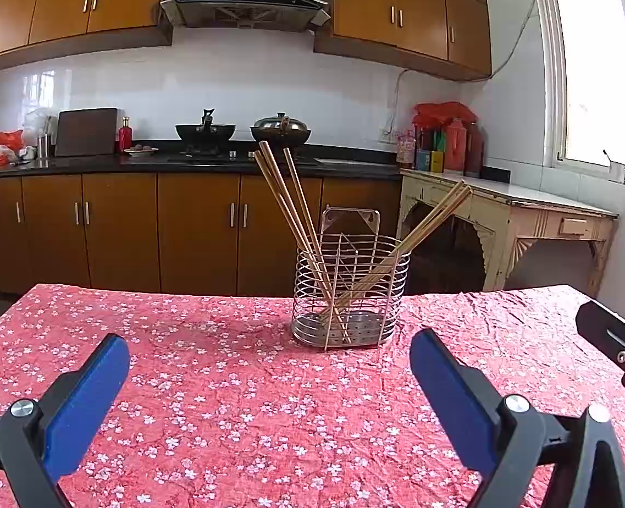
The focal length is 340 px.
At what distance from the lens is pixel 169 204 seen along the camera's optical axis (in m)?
1.39

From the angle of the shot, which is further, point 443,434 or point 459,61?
point 459,61

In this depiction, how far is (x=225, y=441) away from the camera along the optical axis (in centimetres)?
26.0

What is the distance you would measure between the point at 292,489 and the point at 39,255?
5.694ft

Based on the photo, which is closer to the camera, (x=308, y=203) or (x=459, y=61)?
(x=308, y=203)

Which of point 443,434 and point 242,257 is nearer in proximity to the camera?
point 443,434

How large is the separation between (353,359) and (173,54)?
1.99 m

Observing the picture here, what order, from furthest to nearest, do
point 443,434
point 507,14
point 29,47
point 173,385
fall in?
point 507,14 → point 29,47 → point 173,385 → point 443,434

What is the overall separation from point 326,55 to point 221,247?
1.35 m

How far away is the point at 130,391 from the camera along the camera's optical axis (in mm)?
291

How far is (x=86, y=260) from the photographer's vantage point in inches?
54.14

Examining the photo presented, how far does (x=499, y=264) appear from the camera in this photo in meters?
0.92

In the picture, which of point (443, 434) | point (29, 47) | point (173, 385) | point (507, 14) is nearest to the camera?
point (443, 434)

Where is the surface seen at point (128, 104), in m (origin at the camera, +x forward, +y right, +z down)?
(1.664, -1.075, -0.890)

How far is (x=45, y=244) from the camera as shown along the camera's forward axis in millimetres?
1292

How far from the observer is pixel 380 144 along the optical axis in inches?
83.01

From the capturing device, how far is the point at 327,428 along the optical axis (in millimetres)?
291

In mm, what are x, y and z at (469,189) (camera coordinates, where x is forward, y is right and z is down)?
(377, 193, -75)

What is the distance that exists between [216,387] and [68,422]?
284 mm

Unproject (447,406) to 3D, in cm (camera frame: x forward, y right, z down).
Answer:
(8.7, 4.1, 4.5)

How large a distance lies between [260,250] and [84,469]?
1393 mm

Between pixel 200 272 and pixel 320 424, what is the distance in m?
1.35

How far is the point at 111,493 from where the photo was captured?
175 mm
